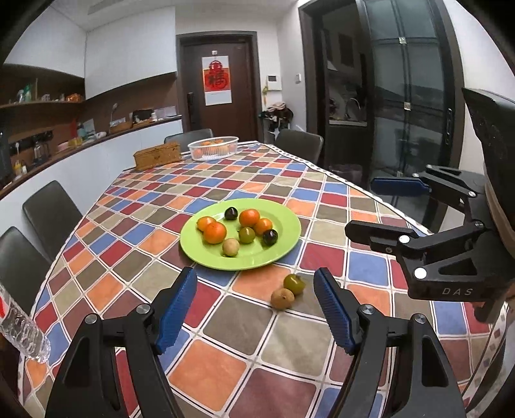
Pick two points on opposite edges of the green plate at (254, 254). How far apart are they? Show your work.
True size ≈ 21.2 cm
Edge pixels: (180, 237), (300, 230)
Apparent size = √((300 - 180)² + (237 - 230)²) = 120 px
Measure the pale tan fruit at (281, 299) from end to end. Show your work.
True size ≈ 2.8 cm
Edge pixels: (270, 299), (294, 299)
Apparent size = 294 - 270 = 24 px
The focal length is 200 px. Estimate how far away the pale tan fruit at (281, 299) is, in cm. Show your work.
Distance from the camera = focal length · true size / apparent size = 200 · 2.8 / 24 = 23.3 cm
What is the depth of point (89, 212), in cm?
52.2
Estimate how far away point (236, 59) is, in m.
1.890
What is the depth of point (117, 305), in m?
0.225
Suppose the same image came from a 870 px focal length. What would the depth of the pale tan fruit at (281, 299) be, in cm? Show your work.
Distance from the camera = focal length · true size / apparent size = 870 · 2.8 / 24 = 101.5 cm
